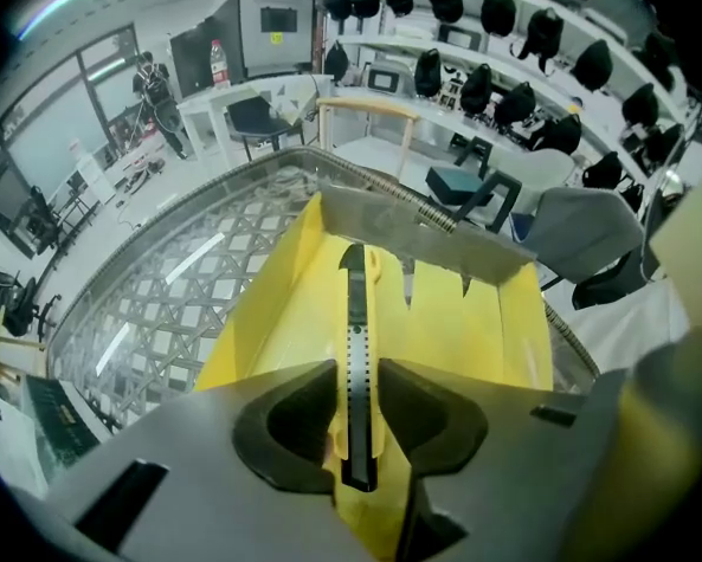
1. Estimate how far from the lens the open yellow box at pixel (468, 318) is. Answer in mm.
Roughly 139 millimeters from the viewpoint.
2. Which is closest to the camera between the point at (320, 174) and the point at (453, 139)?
Pretty sure it's the point at (320, 174).
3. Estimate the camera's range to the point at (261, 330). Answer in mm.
Somewhere near 114 millimeters.
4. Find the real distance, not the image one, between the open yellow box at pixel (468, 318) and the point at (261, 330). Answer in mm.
approx 167 millimeters
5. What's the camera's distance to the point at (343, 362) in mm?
Roughly 102 millimeters.
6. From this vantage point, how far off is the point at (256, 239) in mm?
It's roughly 181 millimeters from the lens.
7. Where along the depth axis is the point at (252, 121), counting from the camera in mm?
The depth is 900 millimeters.
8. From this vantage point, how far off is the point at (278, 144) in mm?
It's roughly 981 millimeters from the lens.
